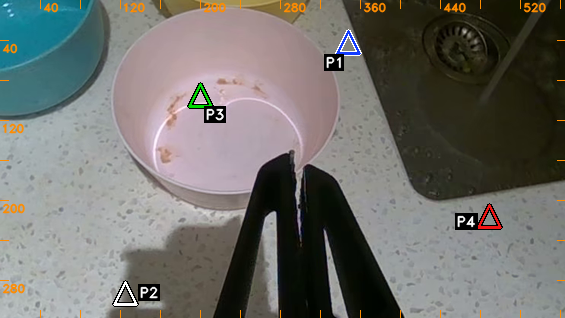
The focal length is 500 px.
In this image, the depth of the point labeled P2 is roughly two hundred fifty-six millimetres.
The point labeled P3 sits three hundred sixteen millimetres from the camera.
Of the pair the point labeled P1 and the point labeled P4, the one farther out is the point labeled P1.
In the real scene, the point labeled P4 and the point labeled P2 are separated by two hundred fifteen millimetres, point to point.
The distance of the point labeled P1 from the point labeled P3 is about one hundred fifteen millimetres.
